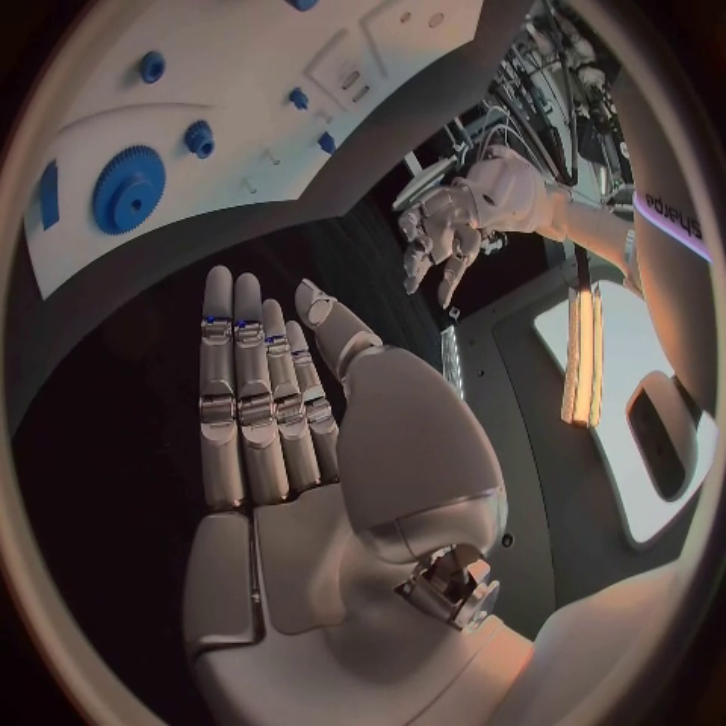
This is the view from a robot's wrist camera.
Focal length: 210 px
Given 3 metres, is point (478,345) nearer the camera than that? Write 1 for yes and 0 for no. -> 1
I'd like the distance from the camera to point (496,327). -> Roughly 2.31 metres from the viewpoint.
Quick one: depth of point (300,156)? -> It's about 0.23 metres away.
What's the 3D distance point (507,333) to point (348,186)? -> Approximately 2.47 metres.
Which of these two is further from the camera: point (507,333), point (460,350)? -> Point (460,350), I'd say.
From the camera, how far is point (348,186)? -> That's 0.49 metres.
